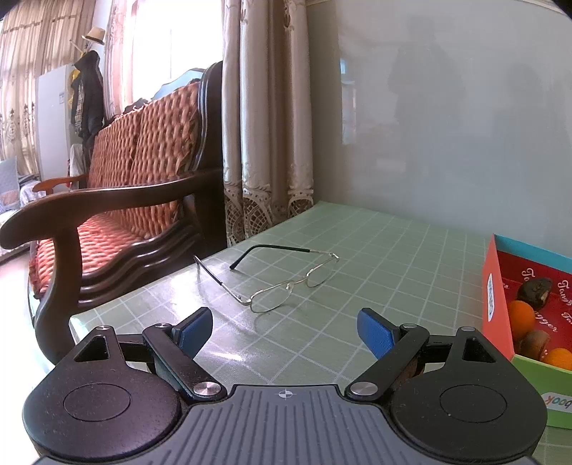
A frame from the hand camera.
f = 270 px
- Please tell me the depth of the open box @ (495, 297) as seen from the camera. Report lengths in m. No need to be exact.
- 0.18m
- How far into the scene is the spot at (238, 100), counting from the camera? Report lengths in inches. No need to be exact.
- 20in
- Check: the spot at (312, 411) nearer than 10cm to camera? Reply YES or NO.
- YES
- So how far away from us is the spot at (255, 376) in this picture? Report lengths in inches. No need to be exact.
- 7in
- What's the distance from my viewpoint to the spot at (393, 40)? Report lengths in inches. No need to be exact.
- 16in
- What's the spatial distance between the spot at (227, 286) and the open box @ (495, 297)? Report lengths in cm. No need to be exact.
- 27cm
